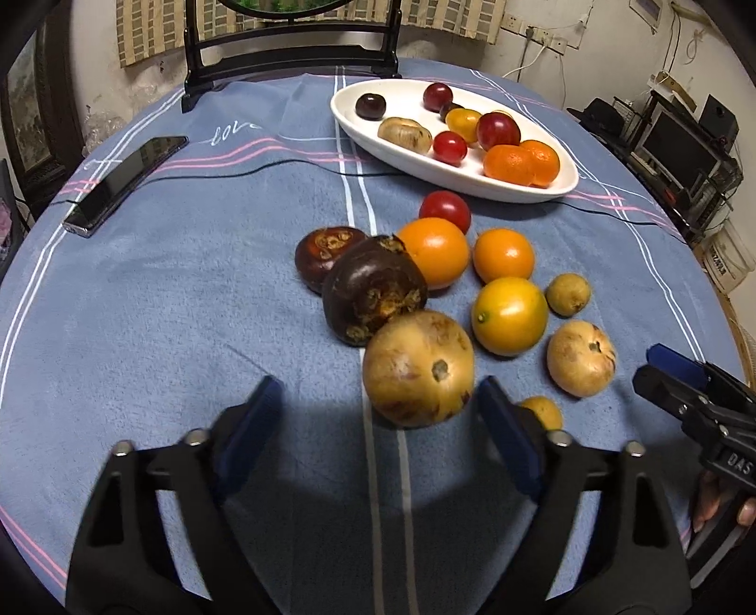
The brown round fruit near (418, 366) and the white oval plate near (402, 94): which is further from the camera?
The white oval plate.

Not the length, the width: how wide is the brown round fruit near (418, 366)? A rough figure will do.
4 centimetres.

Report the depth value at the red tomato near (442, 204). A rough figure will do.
16 centimetres.

